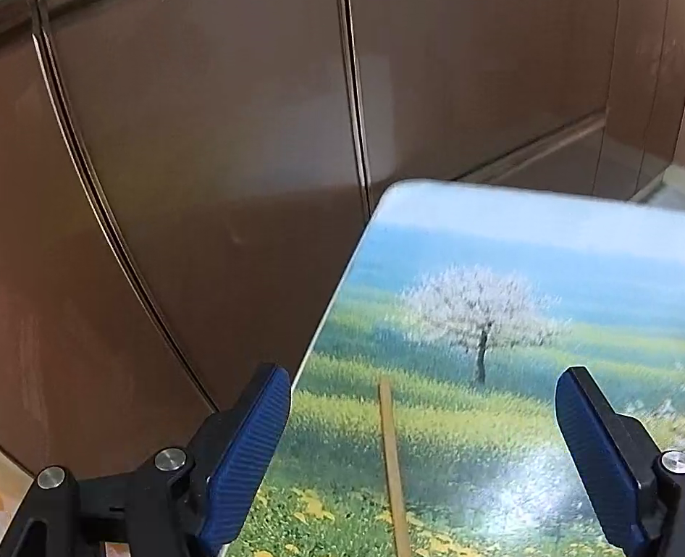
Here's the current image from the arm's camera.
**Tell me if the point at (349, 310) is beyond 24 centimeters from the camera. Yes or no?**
Yes.

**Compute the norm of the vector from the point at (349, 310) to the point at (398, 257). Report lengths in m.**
0.073 meters.

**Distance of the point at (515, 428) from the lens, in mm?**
256 millimeters.

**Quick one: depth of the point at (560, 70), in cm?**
55.9 centimeters.

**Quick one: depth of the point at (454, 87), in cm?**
47.0 centimeters.

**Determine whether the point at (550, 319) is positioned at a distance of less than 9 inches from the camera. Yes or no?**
No.

